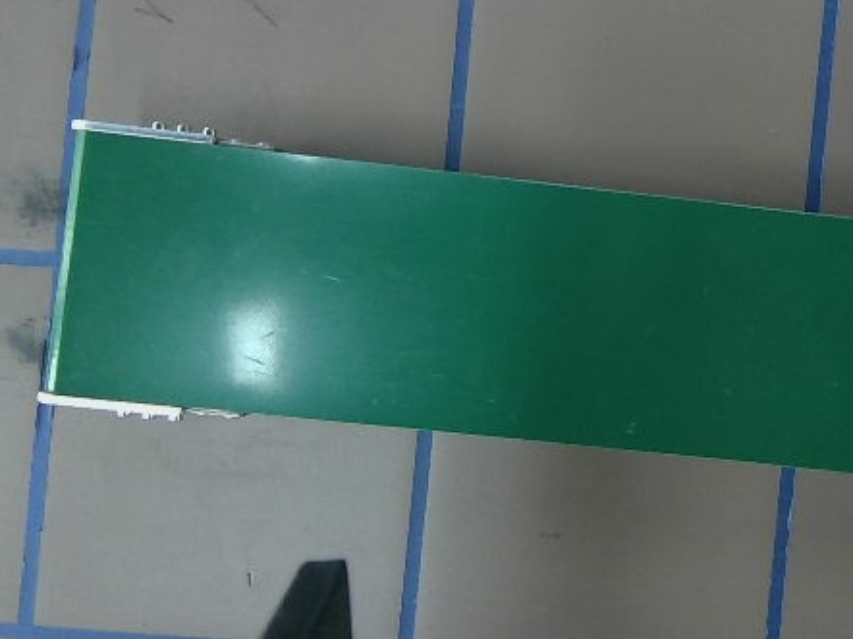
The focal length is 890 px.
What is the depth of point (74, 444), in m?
0.569
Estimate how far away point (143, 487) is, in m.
0.571
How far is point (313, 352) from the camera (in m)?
0.508
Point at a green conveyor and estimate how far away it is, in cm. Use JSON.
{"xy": [238, 280], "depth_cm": 50.7}
